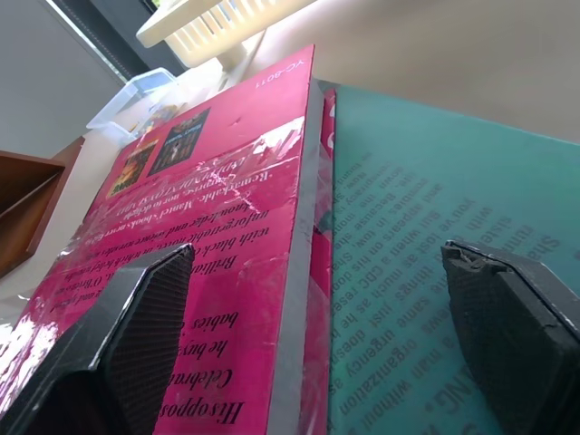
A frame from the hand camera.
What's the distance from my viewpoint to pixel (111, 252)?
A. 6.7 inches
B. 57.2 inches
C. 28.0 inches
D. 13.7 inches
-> A
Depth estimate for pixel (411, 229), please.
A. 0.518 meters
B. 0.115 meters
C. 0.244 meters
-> B
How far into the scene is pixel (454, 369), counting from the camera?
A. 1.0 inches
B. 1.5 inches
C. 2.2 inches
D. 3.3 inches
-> D
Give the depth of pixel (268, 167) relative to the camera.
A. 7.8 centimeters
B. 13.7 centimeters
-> B
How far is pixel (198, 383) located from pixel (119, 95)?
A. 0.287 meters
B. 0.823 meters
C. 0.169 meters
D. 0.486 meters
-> D
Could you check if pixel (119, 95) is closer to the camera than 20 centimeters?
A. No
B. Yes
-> A
